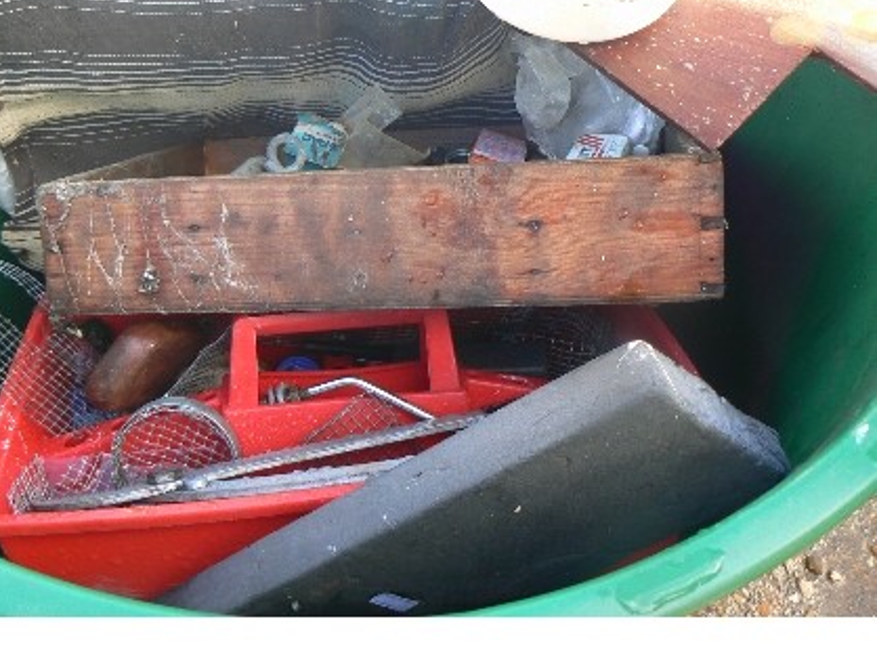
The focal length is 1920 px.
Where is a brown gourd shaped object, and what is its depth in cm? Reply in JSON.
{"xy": [143, 364], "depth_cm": 109.7}
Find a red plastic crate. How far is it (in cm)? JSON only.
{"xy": [252, 420], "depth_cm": 104.9}
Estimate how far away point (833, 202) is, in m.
1.066
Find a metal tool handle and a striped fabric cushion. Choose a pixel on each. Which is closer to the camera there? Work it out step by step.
Metal tool handle: pixel (246, 467), depth: about 102.4 cm
Striped fabric cushion: pixel (217, 36), depth: about 114.0 cm
Depths: 102.4 < 114.0
Answer: metal tool handle
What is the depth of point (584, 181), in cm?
103.5
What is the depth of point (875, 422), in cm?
87.2
